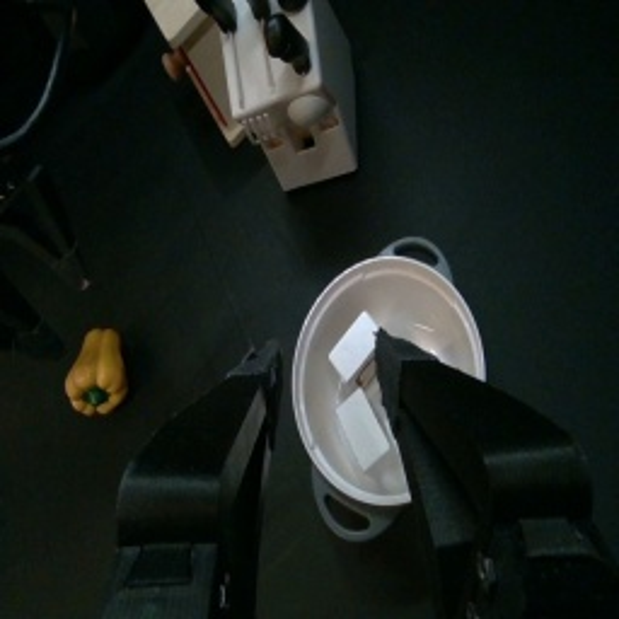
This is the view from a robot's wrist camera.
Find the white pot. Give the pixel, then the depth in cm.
[431, 320], 24.9 centimetres
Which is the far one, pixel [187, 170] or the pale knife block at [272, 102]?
pixel [187, 170]
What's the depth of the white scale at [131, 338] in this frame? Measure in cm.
I can't answer that: there isn't a white scale in the photo.
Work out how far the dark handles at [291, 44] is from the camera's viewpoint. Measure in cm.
~22.0 centimetres
